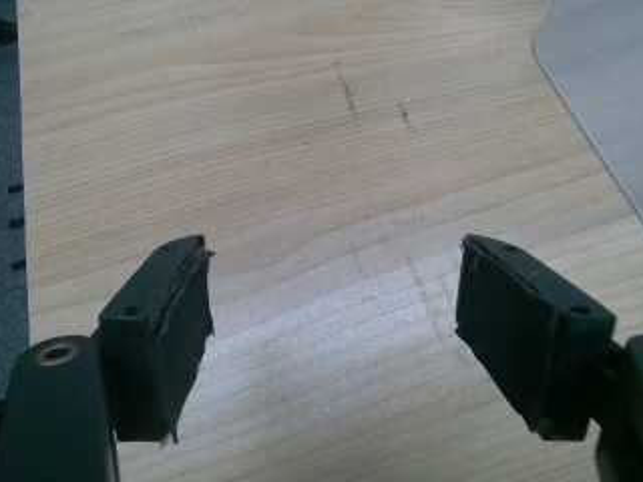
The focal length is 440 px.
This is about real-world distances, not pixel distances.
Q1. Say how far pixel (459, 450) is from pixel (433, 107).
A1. 137 mm

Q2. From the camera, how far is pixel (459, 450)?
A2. 144 mm

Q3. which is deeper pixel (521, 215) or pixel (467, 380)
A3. pixel (521, 215)

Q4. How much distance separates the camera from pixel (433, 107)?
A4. 195 mm

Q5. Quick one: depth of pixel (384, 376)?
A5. 152 mm

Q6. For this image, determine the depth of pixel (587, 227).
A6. 173 mm

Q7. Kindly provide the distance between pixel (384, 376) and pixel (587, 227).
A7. 97 mm

